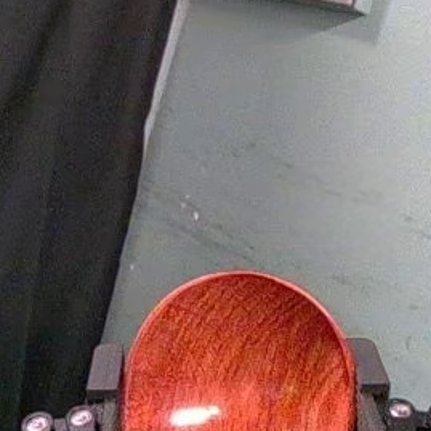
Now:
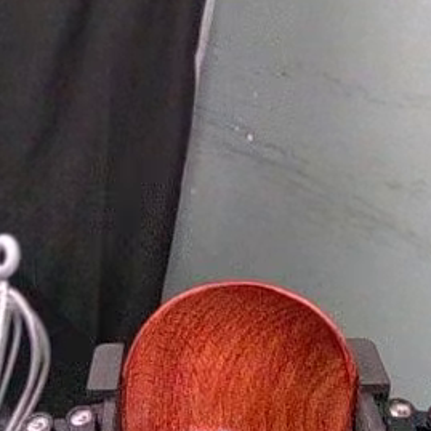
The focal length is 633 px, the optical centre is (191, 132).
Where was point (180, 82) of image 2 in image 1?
[127, 152]
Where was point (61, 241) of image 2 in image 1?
out of view
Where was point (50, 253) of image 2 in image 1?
out of view
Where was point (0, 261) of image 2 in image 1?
out of view
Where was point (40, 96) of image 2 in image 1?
out of view
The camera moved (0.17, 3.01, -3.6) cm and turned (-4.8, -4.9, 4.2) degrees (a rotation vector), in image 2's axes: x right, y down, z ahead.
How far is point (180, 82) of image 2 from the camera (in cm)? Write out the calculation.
Same point in image 1: (127, 152)
Lens distortion: small
Corrected for the turn = (127, 152) rotated by (4.8, 4.9, -4.2) degrees = (181, 102)
Disparity in y = 102 - 82 = 20 px
Pixels from centre = 102 - 132 = -30 px
Depth = (focal length × move down - pixels from centre × move ahead) / disparity = (633 × 3.01 - (-30) × (-3.6)) / 20 = (1905.33 - 108) / 20 = 1797.33 / 20 = 89.9 cm
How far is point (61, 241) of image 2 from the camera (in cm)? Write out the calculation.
Same point in image 1: out of view, so can't triangulate
Depth ≈ 96.7 cm
